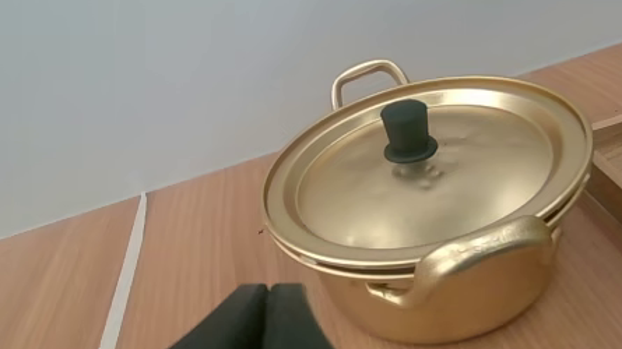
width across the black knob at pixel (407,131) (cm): 2.0
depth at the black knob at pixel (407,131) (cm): 26.7
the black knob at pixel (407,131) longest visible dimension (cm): 3.2
